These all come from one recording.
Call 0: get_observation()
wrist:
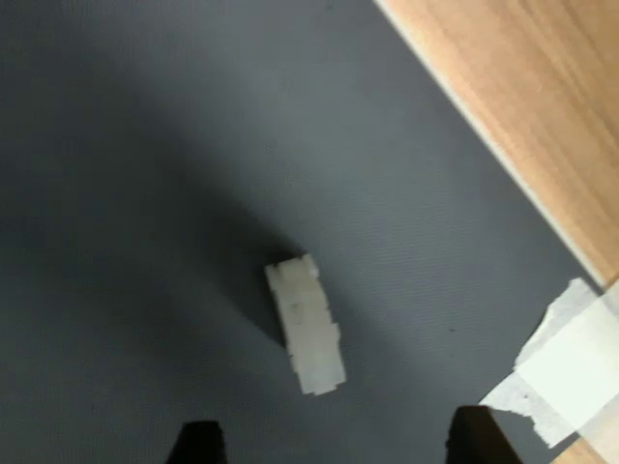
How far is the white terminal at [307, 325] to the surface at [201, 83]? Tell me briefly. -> 6.4 centimeters
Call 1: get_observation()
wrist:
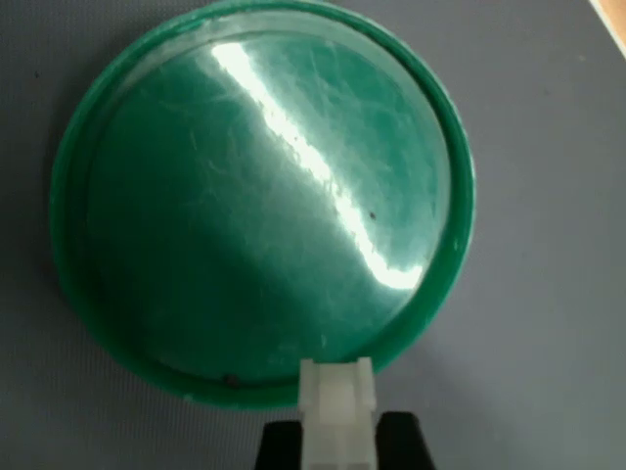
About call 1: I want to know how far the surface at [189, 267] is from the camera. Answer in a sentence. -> The depth is 14.1 centimeters.
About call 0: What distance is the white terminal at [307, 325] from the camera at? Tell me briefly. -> Depth: 14.4 centimeters.
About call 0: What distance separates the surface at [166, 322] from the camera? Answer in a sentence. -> It's about 15.8 centimeters away.
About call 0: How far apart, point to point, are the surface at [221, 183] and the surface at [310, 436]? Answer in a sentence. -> It comes to 7.9 centimeters.
